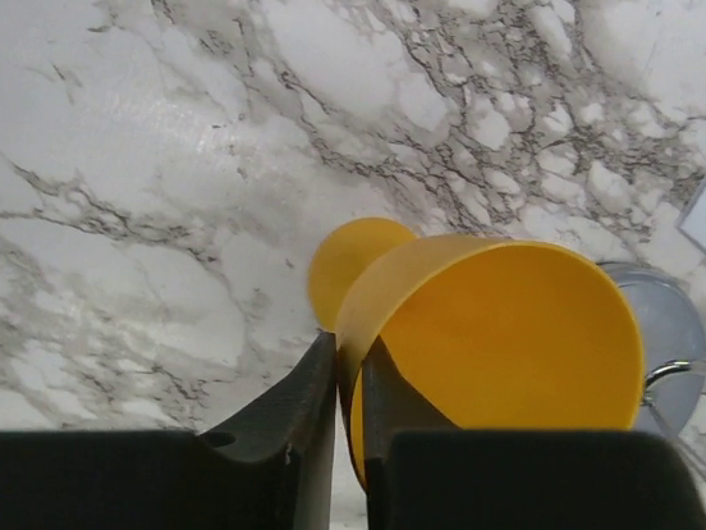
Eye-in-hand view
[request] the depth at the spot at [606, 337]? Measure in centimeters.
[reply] 14.8
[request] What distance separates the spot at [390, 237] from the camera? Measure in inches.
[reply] 10.9
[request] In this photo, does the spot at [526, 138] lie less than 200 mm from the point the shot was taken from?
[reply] no
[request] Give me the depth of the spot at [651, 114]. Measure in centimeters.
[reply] 31.1
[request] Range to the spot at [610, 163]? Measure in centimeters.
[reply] 31.0
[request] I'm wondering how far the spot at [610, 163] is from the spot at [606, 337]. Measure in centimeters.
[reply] 20.3
